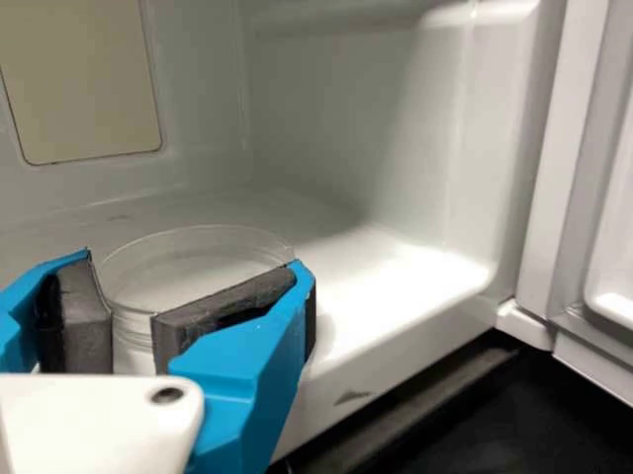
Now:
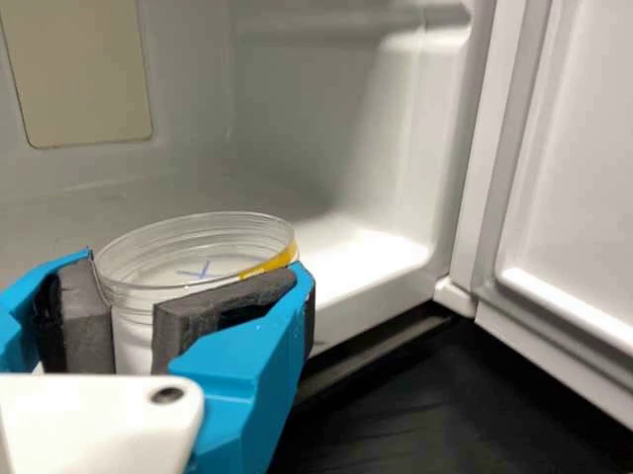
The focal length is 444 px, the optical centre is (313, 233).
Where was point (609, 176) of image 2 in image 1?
out of view
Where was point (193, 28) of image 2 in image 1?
[201, 27]
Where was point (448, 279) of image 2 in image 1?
[514, 303]
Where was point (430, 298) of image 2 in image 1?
[492, 327]
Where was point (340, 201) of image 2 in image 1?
[376, 213]
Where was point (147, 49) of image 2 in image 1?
[152, 53]
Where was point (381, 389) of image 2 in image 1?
[438, 445]
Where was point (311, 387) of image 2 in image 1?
[355, 451]
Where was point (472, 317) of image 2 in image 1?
[549, 350]
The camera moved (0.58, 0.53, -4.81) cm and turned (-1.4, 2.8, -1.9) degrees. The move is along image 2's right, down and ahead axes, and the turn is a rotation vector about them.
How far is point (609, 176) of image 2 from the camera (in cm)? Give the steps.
Match in image 1: out of view, so can't triangulate
Depth by eye ≈ 19.0 cm
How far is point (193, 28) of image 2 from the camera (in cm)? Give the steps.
Match in image 1: (201, 27)
Lens distortion: small
Without the rotation = (201, 27) rotated by (1.4, -2.8, 1.9) degrees = (183, 7)
Disparity in y = 7 − 28 = -21 px
Pixels from centre = 7 − 233 = -226 px
Depth = (focal length × move down − pixels from centre × move ahead) ÷ disparity = (444 × 0.53 − (-226) × (-4.81)) ÷ (-21) = (235.32 − 1087.06) ÷ (-21) = -851.74 ÷ (-21) = 40.6 cm
